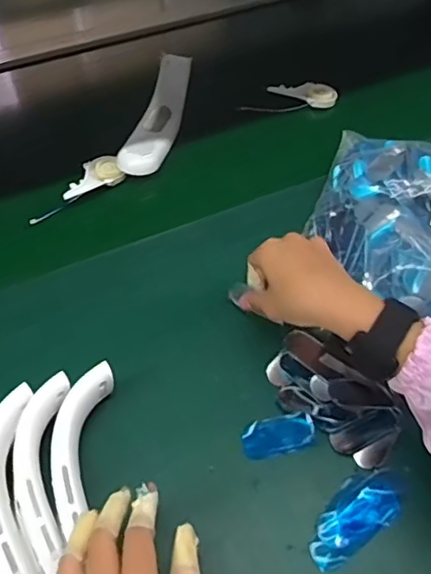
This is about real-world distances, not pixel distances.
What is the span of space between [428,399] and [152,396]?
0.220m

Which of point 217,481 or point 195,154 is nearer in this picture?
point 217,481

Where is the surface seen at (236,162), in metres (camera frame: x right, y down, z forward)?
(0.028, -0.174, 0.727)

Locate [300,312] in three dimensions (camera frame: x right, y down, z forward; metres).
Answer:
(0.066, 0.015, 0.439)

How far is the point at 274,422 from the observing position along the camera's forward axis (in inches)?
18.62

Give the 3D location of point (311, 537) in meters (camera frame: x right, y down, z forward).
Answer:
(0.068, 0.172, 0.428)

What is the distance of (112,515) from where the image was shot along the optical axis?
1.216 ft

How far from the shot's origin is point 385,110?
71.8 cm

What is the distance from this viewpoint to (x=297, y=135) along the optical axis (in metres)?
0.723

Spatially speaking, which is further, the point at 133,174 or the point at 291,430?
the point at 133,174

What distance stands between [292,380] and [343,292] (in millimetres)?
102

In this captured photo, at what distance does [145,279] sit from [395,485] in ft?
1.000

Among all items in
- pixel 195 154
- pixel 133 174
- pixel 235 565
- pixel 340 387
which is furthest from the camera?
pixel 195 154

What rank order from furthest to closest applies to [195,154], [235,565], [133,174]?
[195,154] → [133,174] → [235,565]

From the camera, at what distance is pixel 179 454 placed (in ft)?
1.522

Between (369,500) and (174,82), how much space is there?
52.1 centimetres

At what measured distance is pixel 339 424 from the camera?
467mm

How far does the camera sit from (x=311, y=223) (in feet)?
1.811

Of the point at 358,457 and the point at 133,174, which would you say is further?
the point at 133,174

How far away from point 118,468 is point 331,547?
0.164m

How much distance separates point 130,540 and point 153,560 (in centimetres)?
1.7

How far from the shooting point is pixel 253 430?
47.2cm

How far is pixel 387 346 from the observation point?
406 millimetres
